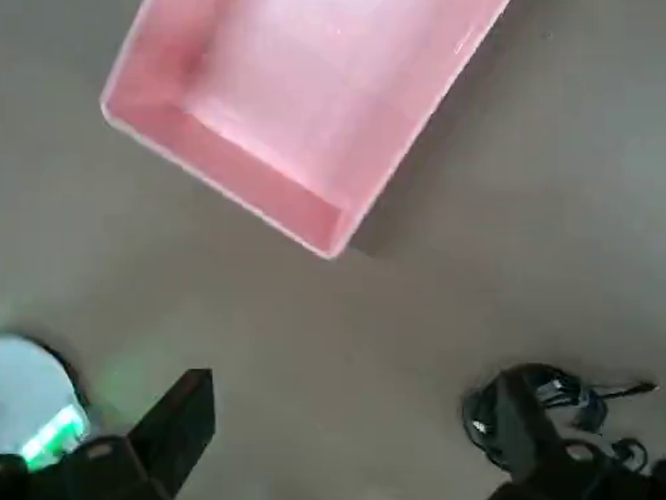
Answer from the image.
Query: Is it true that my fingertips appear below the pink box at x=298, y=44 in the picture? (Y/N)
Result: Y
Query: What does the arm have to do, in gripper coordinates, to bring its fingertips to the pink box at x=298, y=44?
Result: left by 82 mm / up by 181 mm / forward by 338 mm
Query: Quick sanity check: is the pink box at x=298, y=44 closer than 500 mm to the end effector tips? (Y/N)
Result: Y
